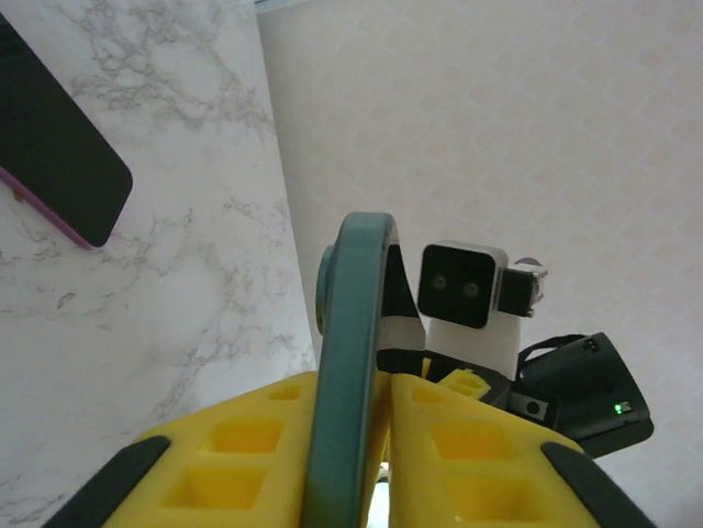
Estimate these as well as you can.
Where does the phone sit laterally compared with the fingertips (inches)?
=> 6.7 to the left
How far forward along the gripper's axis does the phone sit relative to the gripper's fingertips (inches)? Leave out the unit.
=> 6.6
